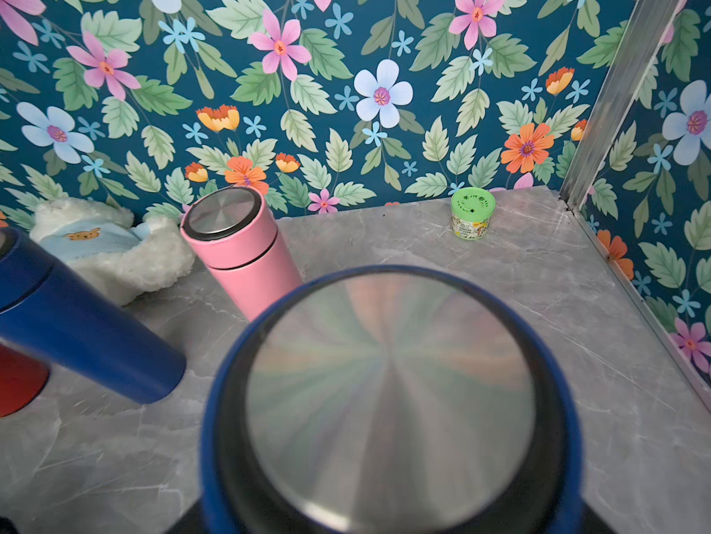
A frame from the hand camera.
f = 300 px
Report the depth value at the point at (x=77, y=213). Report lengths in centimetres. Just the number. 48.9
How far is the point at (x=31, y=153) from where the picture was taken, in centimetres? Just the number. 50.9
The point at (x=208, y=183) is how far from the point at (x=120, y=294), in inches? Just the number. 8.3
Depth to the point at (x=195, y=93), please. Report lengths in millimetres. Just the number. 439
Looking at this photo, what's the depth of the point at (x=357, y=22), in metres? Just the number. 0.370
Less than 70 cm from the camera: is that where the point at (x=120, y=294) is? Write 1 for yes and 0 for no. 1
